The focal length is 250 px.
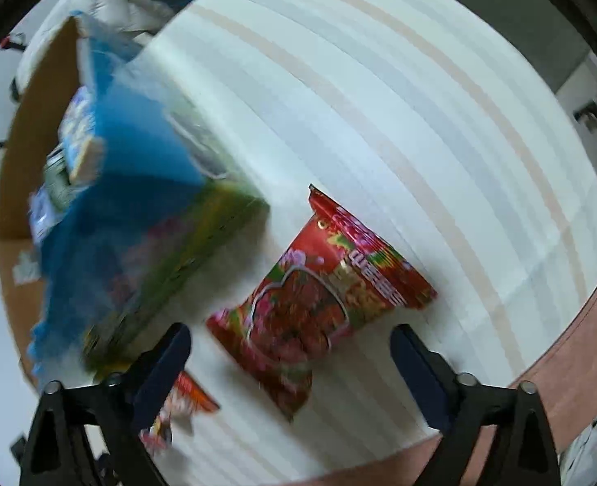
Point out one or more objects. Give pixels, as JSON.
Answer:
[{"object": "red snack packet", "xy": [320, 300]}]

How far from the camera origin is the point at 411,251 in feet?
0.46

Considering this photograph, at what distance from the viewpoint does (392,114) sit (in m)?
0.14

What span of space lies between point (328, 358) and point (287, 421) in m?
0.08

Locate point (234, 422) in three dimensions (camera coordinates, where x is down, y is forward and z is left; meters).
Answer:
(0.166, 0.187, 0.059)

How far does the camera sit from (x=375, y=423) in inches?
6.08

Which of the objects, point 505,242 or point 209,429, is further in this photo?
point 209,429

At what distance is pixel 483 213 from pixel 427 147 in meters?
0.05

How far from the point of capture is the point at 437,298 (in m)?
0.14

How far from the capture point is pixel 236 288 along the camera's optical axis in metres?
0.17

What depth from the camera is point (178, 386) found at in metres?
0.20

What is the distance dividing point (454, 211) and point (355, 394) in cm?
14.2

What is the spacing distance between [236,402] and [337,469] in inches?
4.72

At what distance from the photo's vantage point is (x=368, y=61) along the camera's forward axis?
0.431ft

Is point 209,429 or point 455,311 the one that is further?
point 209,429

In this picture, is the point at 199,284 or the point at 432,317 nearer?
the point at 432,317

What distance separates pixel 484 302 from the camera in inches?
5.07

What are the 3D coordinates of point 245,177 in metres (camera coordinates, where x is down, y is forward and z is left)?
(-0.043, 0.159, 0.034)
